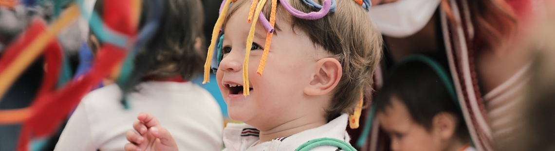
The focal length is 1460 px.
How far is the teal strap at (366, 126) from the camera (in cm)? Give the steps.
Endpoints: (375, 105), (359, 147)
Physical size ~ 5.5 cm
Apparent size = sqrt((375 - 359)**2 + (147 - 105)**2) = 45 px
Distance from the camera = focal length * physical size / apparent size = 1460 * 5.5 / 45 = 178.4 cm
